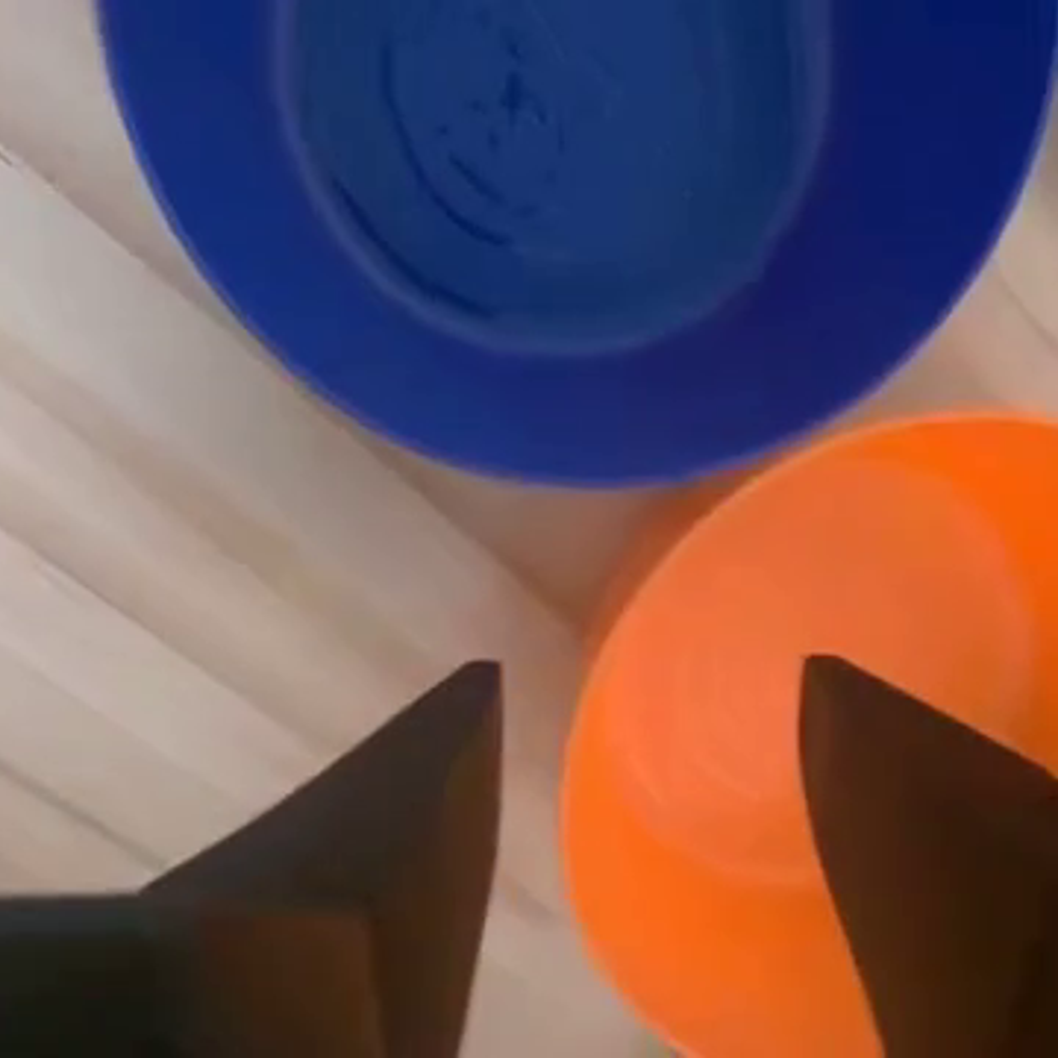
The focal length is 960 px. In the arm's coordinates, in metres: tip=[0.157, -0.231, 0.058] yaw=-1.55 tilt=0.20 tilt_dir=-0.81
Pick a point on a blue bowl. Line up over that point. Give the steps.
Blue bowl: pixel (592, 224)
Where the gripper would land: (566, 544)
Error right in the picture ~ 0.004 m
Error up in the picture ~ 0.058 m
Picture right, in the arm's axes = (cos(yaw), sin(yaw)) = (cos(-1.55), sin(-1.55)) = (0.021, -1.000)
Picture up, in the arm's axes = (-sin(yaw), cos(yaw)) = (1.000, 0.021)
Move = error right * picture right + error up * picture up = 0.004 * (0.021, -1.000) + 0.058 * (1.000, 0.021) = (0.058, -0.003) m
Target = tip + move = (0.157, -0.231) + (0.058, -0.003) = (0.215, -0.234) m
Length of the move = sqrt(0.058**2 + (-0.003)**2) = 0.058 m
Lined up before the move (within 0.02 m)? 0.058 >= 0.02, so no
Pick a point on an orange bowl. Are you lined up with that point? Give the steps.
Orange bowl: pixel (971, 553)
Where the gripper would land: (566, 544)
Error right in the picture ~ 0.085 m
Error up in the picture ~ -0.005 m
Picture right, in the arm's axes = (cos(yaw), sin(yaw)) = (cos(-1.55), sin(-1.55)) = (0.021, -1.000)
Picture up, in the arm's axes = (-sin(yaw), cos(yaw)) = (1.000, 0.021)
Move = error right * picture right + error up * picture up = 0.085 * (0.021, -1.000) + (-0.005) * (1.000, 0.021) = (-0.003, -0.085) m
Target = tip + move = (0.157, -0.231) + (-0.003, -0.085) = (0.154, -0.316) m
Length of the move = sqrt((-0.003)**2 + (-0.085)**2) = 0.085 m
Lined up (within 0.02 m)? 0.085 >= 0.02, so no
